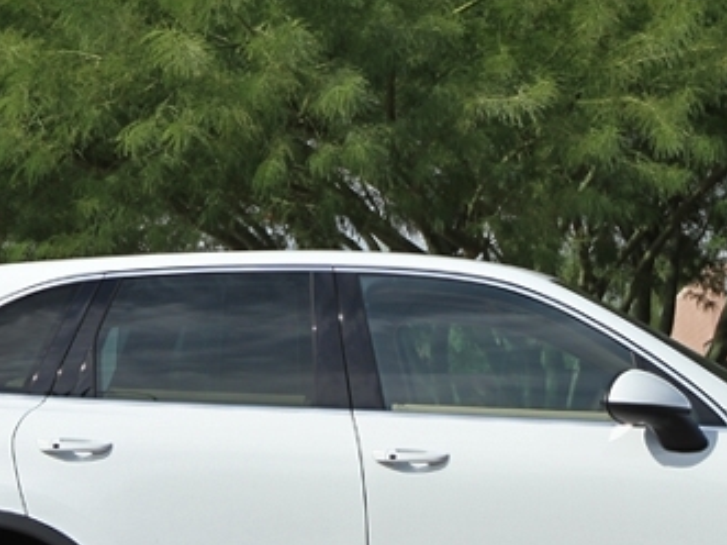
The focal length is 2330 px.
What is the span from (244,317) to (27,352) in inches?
30.6

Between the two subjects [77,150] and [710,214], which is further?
[710,214]

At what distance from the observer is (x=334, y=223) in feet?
45.1

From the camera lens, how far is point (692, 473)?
772 centimetres

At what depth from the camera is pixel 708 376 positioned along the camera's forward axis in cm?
804

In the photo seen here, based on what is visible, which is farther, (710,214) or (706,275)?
(706,275)

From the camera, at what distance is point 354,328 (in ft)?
26.8

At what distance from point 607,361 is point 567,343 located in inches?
6.3

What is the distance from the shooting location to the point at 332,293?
8249 mm

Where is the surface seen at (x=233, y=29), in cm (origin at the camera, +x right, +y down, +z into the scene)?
(-66, -124, 1200)

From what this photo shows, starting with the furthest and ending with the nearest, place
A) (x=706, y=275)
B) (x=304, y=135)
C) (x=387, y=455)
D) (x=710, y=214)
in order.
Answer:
(x=706, y=275) > (x=710, y=214) > (x=304, y=135) > (x=387, y=455)

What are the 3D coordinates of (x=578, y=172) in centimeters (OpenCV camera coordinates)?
(128, -59, 1379)

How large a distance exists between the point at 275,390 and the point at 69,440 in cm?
73

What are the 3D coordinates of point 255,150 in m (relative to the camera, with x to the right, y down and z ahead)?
(-0.56, -0.64, 12.34)

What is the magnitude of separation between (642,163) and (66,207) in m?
3.40

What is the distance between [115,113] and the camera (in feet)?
41.1

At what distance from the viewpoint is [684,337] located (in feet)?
227

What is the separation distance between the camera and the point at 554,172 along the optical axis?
13.4 m

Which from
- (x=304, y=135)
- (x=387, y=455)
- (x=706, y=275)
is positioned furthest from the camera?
(x=706, y=275)

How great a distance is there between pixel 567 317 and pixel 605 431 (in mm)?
505

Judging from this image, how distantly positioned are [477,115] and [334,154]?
2.62 ft

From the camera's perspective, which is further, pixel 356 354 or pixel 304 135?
pixel 304 135

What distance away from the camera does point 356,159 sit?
11873mm
